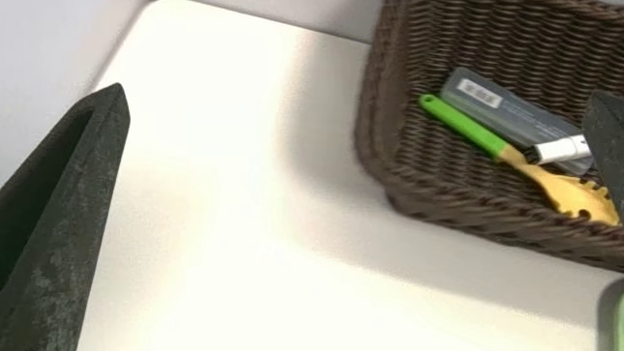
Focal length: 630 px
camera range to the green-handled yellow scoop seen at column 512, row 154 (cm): 48.4
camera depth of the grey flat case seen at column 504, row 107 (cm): 48.3
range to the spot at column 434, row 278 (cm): 45.4
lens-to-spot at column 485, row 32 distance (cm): 49.5
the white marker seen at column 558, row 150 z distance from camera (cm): 46.0
